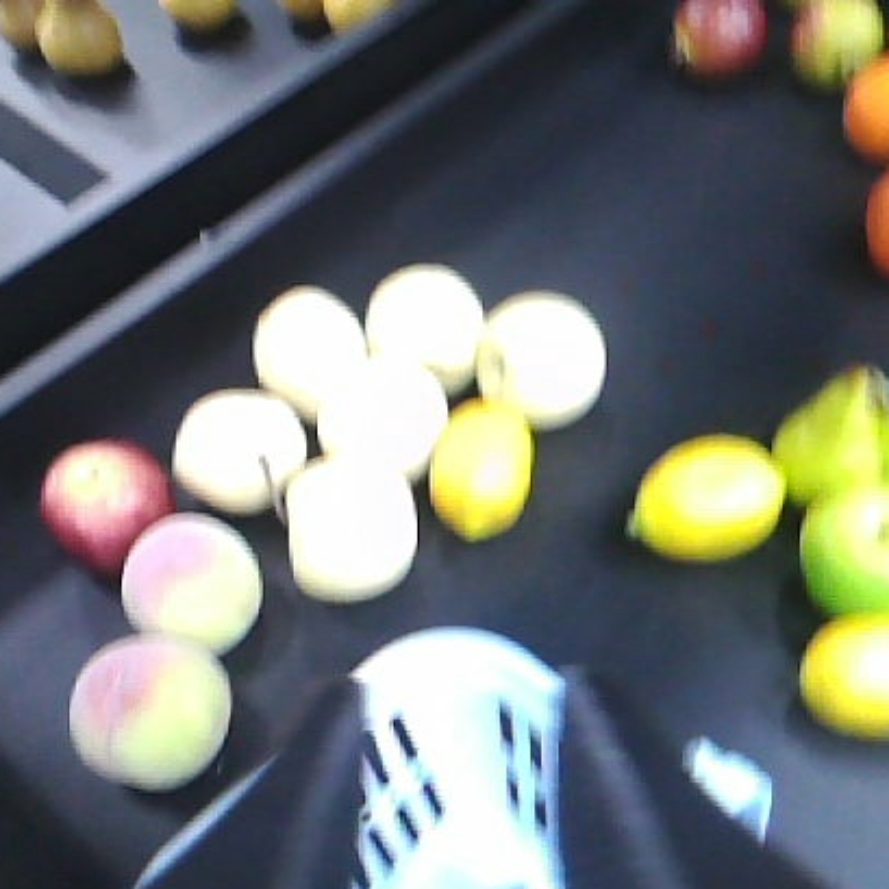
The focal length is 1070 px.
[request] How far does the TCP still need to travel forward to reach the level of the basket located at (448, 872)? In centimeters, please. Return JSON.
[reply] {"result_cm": 32.2}
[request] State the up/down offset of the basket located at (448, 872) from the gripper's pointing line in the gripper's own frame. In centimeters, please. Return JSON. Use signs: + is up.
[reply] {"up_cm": -30.6}
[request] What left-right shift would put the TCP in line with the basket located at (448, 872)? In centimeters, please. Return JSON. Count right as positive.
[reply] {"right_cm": -0.4}
